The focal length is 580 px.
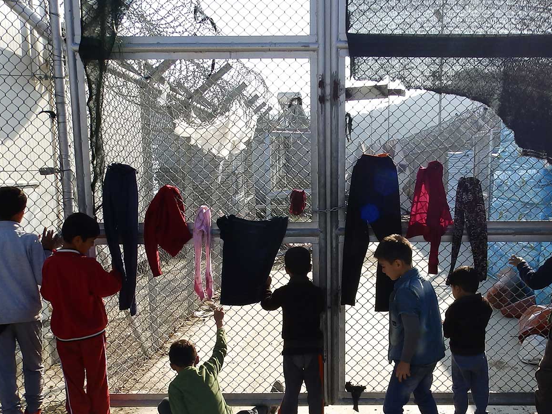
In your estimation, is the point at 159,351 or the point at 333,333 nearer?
the point at 333,333

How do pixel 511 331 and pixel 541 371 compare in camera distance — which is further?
pixel 511 331

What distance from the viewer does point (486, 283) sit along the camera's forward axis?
8.68m

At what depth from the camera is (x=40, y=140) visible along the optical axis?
598 cm

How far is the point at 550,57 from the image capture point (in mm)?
3807

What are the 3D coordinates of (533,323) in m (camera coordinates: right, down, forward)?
(2.16, 0.98, 4.62)

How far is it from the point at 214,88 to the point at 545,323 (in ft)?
10.5

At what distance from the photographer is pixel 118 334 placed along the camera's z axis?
16.7ft

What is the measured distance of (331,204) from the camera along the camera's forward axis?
3.97 m

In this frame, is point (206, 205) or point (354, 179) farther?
point (206, 205)

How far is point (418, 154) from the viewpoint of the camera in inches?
162

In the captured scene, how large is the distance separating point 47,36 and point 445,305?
5666 millimetres

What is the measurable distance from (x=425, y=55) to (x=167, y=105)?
2090 mm

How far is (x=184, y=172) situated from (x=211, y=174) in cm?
23

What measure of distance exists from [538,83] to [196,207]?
306cm

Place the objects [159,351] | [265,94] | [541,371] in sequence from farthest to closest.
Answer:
[159,351], [265,94], [541,371]

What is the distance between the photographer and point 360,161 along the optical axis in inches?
154

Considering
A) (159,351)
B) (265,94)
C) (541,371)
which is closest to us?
(541,371)

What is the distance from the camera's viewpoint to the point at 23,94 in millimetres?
5641

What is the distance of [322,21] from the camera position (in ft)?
12.8

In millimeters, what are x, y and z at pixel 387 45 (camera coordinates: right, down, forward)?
(736, -1051, 3860)

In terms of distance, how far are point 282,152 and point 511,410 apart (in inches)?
101

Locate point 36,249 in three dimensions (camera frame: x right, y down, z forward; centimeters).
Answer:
(-153, 29, 387)
